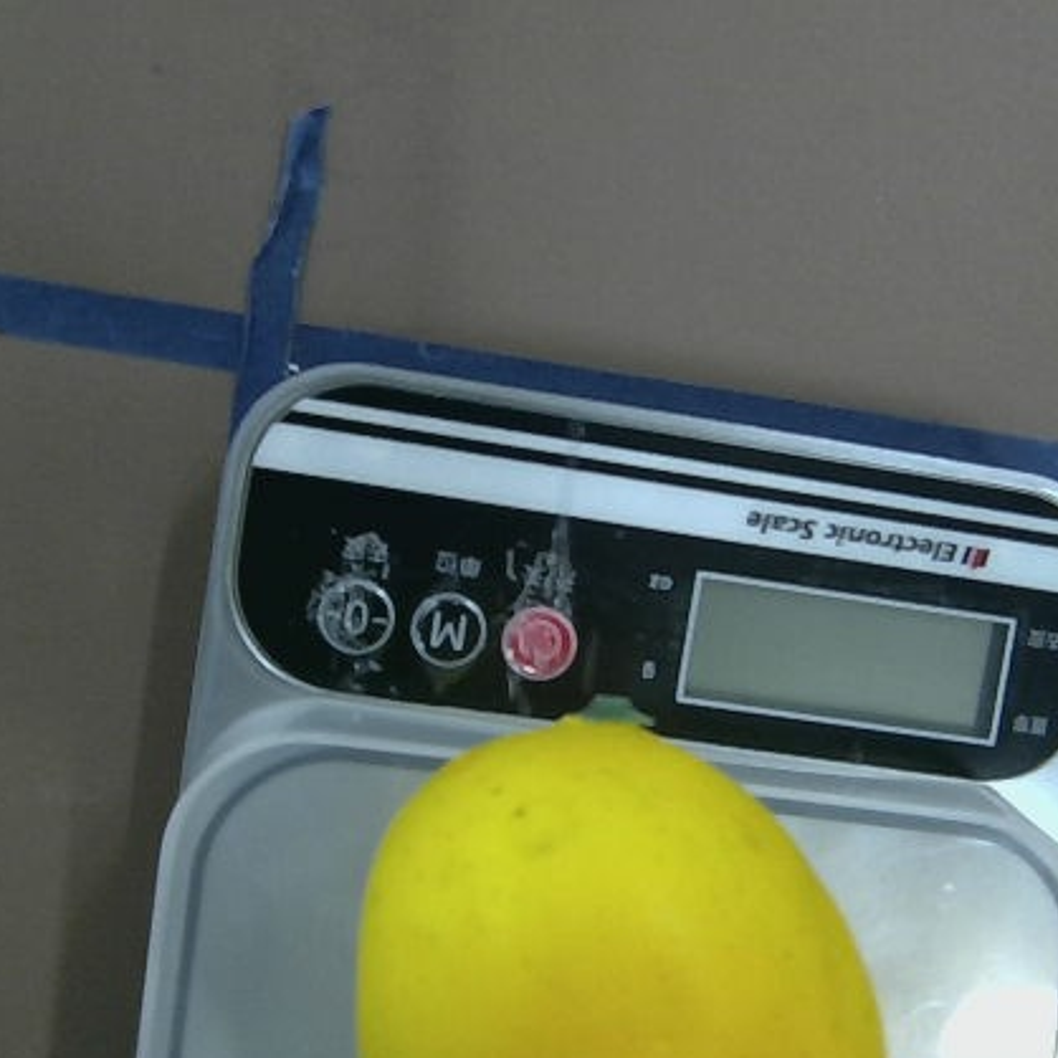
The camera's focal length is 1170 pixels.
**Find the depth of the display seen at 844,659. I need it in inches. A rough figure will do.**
about 8 in

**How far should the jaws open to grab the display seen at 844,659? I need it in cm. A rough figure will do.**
about 2 cm

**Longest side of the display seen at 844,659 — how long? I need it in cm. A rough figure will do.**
about 6 cm

